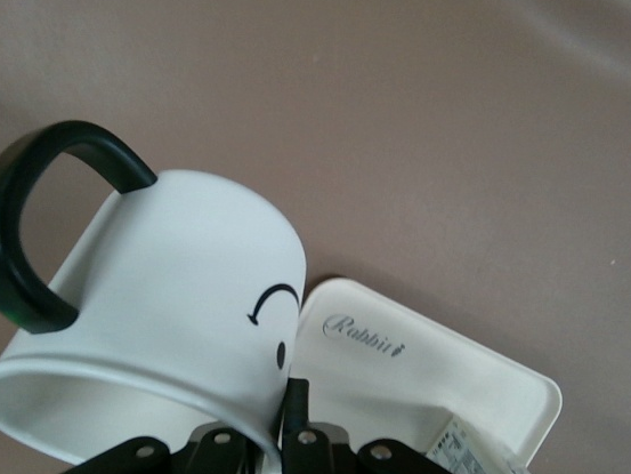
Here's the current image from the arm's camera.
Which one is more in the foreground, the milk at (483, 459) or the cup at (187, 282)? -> the cup
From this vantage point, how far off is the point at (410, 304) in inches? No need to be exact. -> about 18 inches
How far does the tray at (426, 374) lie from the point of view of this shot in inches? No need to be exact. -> about 18 inches
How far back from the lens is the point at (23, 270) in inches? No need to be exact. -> about 4 inches
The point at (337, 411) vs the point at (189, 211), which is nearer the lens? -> the point at (189, 211)
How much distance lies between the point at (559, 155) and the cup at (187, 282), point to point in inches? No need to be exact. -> about 17 inches
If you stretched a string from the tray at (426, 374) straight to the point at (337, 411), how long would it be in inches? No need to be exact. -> about 4 inches
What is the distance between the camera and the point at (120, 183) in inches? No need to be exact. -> about 6 inches
